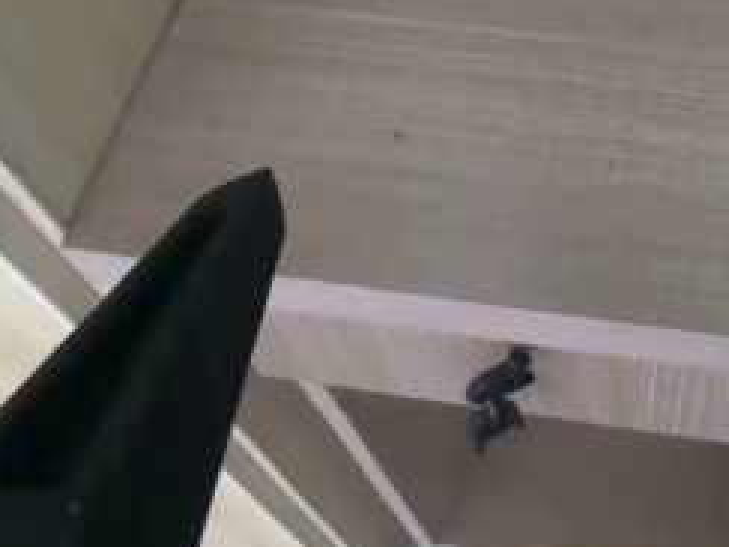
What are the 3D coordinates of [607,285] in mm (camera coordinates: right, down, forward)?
(81, 4, 326)

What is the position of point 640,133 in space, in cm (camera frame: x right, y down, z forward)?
(10.1, -5.2, 35.4)

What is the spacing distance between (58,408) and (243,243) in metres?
0.034

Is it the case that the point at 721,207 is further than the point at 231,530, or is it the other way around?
the point at 231,530

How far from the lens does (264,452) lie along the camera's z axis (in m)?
0.589

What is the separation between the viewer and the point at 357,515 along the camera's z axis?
751 millimetres

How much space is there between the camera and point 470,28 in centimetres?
39.7

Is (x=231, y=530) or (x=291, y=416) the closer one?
(x=291, y=416)

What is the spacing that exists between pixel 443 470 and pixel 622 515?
159mm

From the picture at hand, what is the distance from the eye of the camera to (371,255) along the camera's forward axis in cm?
35.2

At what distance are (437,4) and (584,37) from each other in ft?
0.209

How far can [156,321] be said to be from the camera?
105 mm

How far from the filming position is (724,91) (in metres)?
0.357

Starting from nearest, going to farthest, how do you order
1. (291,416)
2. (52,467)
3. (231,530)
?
(52,467) → (291,416) → (231,530)

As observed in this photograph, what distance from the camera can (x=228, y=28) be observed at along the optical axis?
1.384 ft

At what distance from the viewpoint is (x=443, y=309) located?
34.3cm

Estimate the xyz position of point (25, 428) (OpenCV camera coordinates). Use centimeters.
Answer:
(-2.9, 1.3, 9.3)

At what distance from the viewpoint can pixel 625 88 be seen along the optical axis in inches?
14.42

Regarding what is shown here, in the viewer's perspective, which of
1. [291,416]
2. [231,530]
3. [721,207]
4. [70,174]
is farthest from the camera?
[231,530]

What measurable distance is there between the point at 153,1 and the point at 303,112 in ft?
0.267

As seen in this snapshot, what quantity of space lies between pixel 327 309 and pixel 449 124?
0.083 meters

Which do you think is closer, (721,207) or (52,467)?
(52,467)

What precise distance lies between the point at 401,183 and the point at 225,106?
0.083 meters
